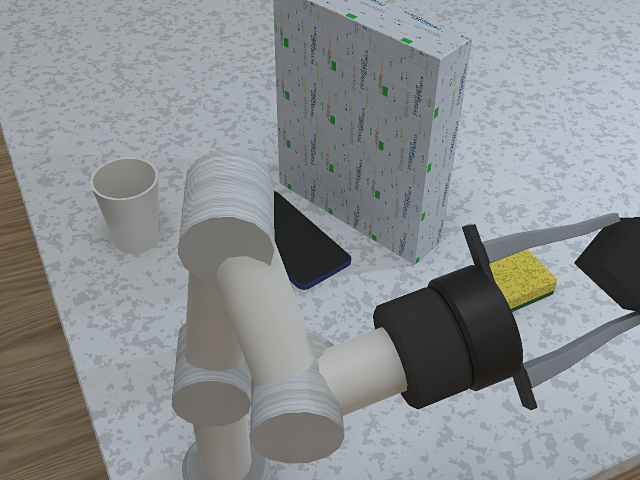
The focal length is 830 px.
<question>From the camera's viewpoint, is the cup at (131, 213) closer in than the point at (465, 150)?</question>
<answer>yes</answer>
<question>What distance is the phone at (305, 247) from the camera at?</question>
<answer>about 97.8 cm</answer>
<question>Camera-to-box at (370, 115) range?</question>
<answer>about 88.5 cm</answer>
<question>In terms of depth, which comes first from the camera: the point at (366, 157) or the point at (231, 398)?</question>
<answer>the point at (231, 398)</answer>
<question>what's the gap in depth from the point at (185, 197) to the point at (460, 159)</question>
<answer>about 58.2 cm</answer>
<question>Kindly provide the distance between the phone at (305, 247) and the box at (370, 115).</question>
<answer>about 18.3 cm</answer>
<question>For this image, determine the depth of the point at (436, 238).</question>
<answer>about 98.0 cm</answer>
